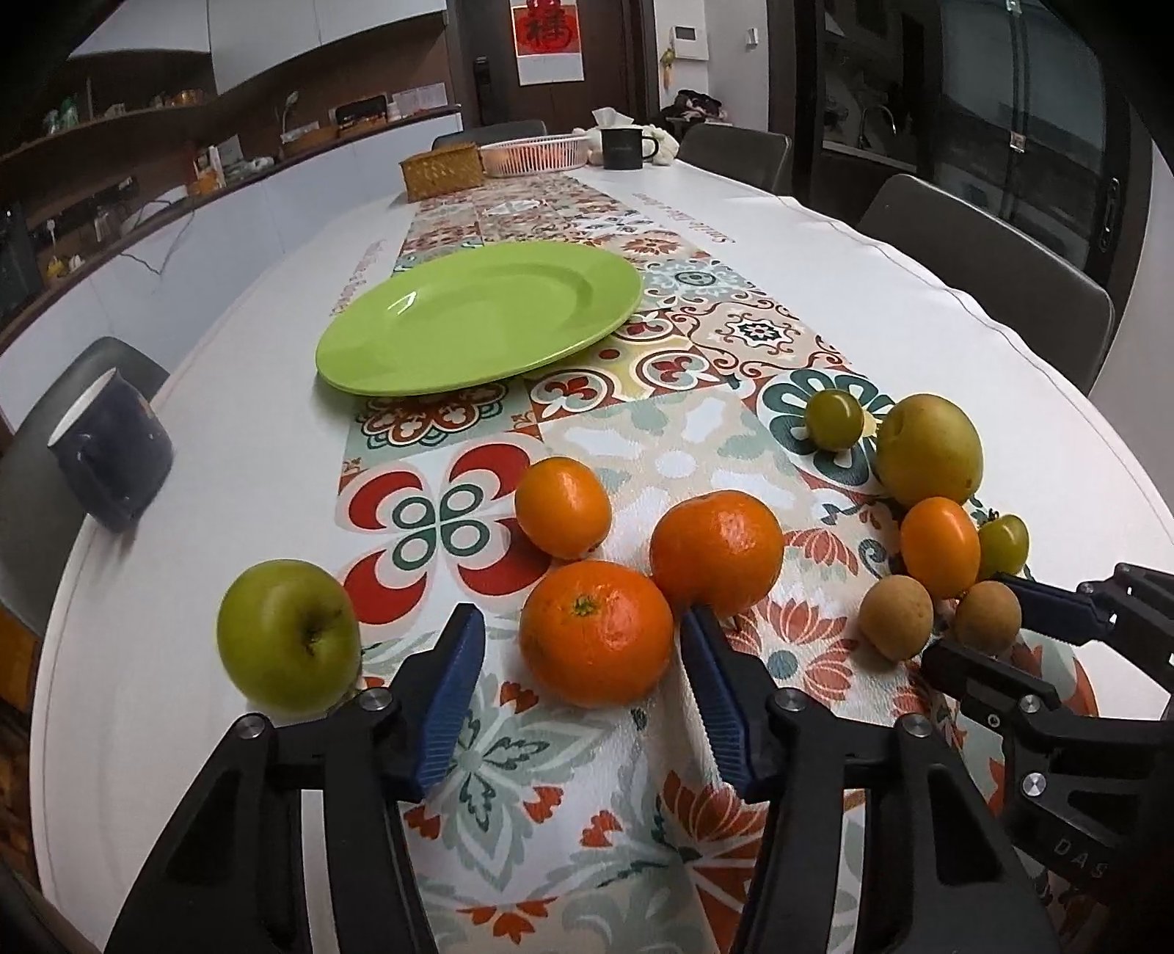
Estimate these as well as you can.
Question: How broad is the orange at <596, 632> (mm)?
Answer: 41

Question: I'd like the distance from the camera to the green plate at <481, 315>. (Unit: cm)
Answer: 28.1

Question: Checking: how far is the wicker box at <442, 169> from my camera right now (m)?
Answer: 0.685

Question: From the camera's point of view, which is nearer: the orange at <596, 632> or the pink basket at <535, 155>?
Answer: orange

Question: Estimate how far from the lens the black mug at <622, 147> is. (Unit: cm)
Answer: 71.2

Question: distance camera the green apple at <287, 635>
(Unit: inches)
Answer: 4.0

